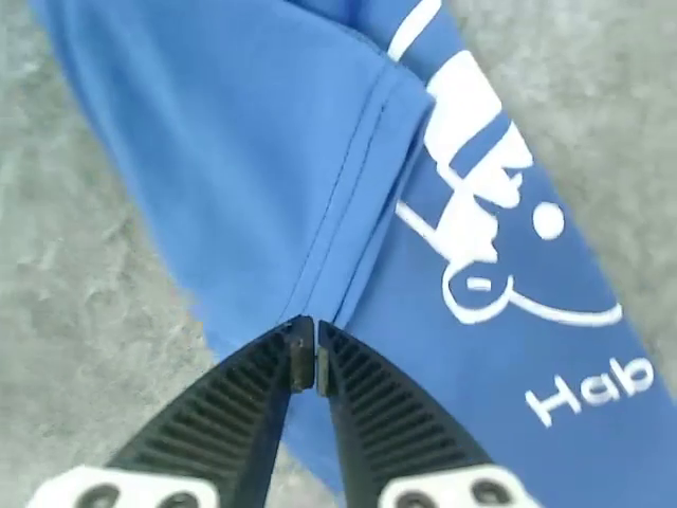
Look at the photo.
farther one between point (80,235) and point (37,54): Point (80,235).
point (112,473) depth: 0.074 m.
point (662,460) vs point (49,21) nearer camera: Point (49,21).
camera-to-point (547,141) distance: 0.158 m.
dist point (49,21) to point (37,54): 0.011 m.
point (462,189) depth (from camera): 0.160 m.
